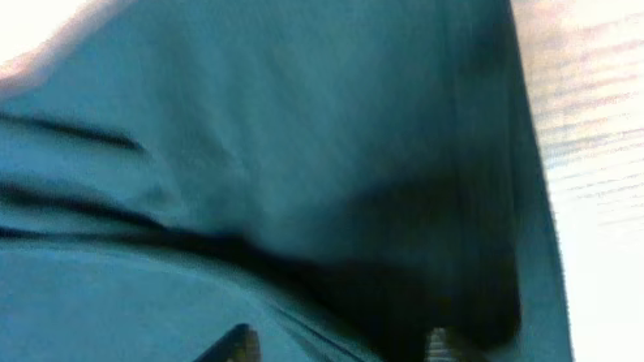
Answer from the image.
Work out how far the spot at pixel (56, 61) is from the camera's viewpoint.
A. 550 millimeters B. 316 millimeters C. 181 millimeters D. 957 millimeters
C. 181 millimeters
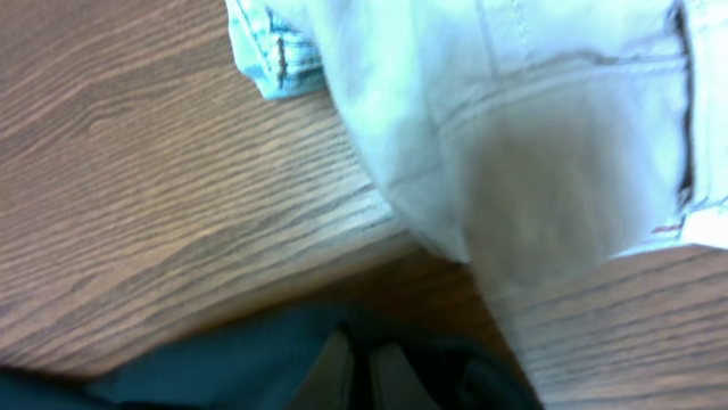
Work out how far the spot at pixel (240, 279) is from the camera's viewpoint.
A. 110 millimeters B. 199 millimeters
B. 199 millimeters
